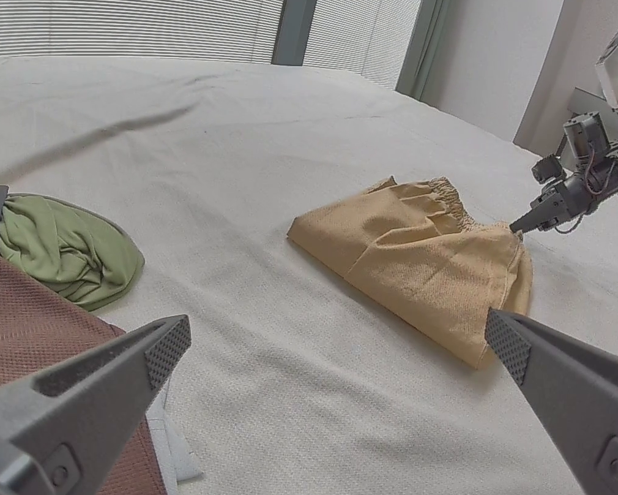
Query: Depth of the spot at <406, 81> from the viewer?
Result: Roughly 1850 millimeters.
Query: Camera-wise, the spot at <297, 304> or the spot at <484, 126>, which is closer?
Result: The spot at <297, 304>.
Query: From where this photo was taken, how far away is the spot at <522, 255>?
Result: Roughly 339 millimeters.
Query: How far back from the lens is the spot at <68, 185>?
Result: Roughly 323 millimeters.
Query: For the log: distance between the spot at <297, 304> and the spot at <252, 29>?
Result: Roughly 1381 millimeters.
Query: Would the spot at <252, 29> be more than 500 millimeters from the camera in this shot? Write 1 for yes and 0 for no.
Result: 1
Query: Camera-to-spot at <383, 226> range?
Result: Roughly 347 millimeters.
